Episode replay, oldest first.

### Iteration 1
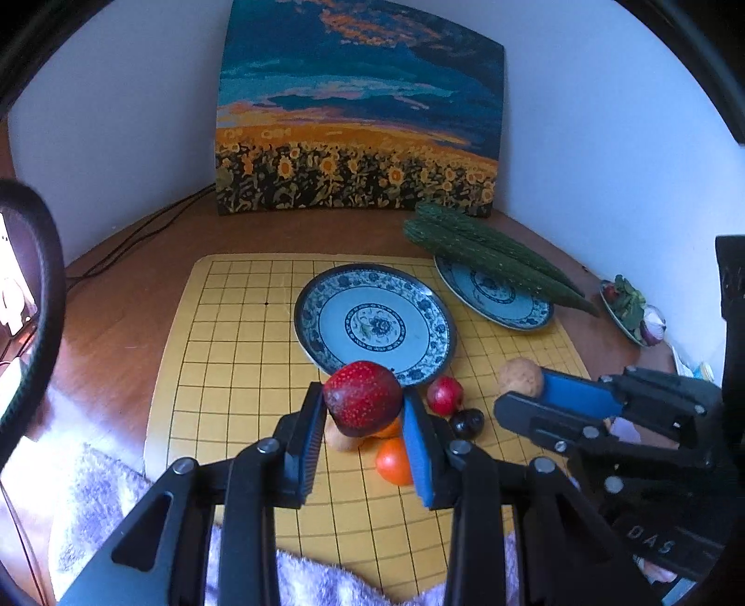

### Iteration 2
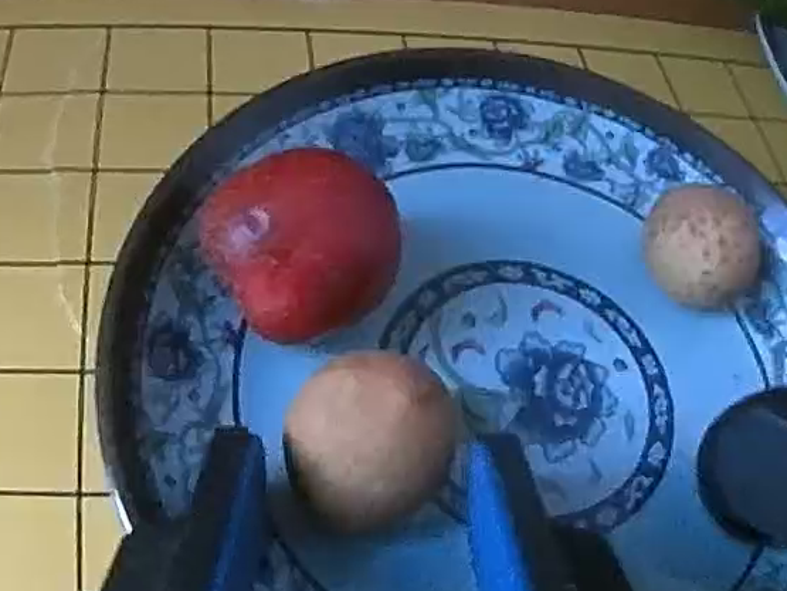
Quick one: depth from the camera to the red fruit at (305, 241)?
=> The z-distance from the camera to the red fruit at (305, 241) is 13.1 cm.
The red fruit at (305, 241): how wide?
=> The red fruit at (305, 241) is roughly 3.0 cm across.

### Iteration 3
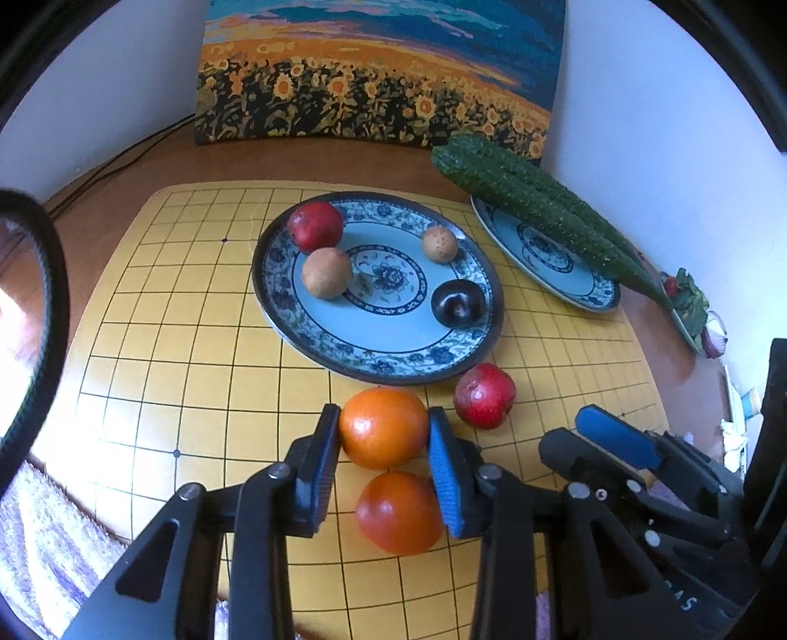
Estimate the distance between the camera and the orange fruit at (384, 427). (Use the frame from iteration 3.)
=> Looking through the camera, the orange fruit at (384, 427) is about 10.1 cm away.
